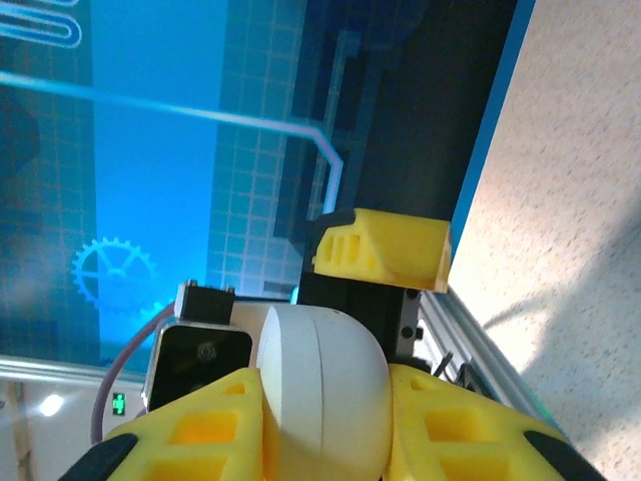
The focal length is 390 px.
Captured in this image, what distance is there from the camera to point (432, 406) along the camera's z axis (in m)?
0.071

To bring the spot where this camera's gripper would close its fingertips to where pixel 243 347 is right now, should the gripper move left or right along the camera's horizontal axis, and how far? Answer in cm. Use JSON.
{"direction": "left", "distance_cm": 3.7}

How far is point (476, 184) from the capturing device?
1.990 ft

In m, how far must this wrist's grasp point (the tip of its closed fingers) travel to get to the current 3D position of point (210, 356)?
0.095

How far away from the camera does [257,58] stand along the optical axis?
0.585 metres

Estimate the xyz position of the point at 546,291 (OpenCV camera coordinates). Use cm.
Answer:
(23.1, 4.8, 40.0)

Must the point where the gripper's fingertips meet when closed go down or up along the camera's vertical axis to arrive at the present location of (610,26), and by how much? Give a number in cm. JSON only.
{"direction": "up", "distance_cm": 24.2}

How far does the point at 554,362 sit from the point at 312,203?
0.420m

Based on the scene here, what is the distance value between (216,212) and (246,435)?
631 mm

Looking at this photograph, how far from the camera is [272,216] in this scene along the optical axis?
672 mm

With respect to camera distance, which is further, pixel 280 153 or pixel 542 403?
pixel 280 153

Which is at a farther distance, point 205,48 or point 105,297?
point 105,297

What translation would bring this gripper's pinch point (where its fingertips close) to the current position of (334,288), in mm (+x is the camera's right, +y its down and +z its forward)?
(5, -13, 104)

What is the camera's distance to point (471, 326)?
21.37 inches

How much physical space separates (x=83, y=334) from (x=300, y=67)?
628 millimetres

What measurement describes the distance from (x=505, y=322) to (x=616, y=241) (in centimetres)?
17.0

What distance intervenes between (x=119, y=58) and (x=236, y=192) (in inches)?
10.21

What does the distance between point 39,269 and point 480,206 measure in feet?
2.462

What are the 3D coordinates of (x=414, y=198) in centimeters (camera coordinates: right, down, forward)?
(15.8, -7.8, 67.2)

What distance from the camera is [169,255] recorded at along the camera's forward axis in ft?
2.267

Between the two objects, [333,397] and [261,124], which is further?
[261,124]

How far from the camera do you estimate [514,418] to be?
0.066m

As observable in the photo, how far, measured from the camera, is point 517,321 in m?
0.439

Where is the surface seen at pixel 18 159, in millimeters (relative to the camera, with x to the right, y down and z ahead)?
(-485, -136, 620)

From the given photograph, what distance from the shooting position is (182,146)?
0.625 metres

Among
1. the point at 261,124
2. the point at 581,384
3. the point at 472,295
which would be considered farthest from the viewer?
the point at 261,124

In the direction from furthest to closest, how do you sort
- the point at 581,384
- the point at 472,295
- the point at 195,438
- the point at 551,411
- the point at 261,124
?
the point at 261,124 → the point at 472,295 → the point at 551,411 → the point at 581,384 → the point at 195,438
